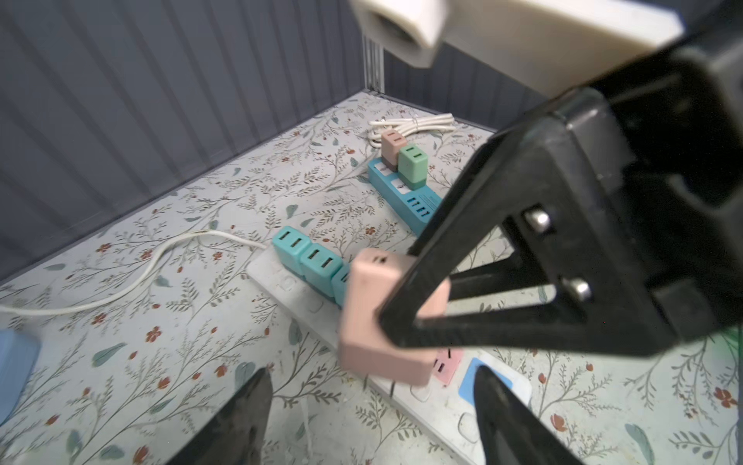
(1) From the camera's viewpoint, does the pink plug at (374, 318) sit closer or farther than the white power strip at (438, 406)?
Solution: Closer.
(2) What's the vertical direction in the image for the gripper to approach the white power strip at (438, 406)?
Solution: Down.
(3) what side of the white power strip at (438, 406) is the gripper on, horizontally speaking, in this image?
Solution: Left.
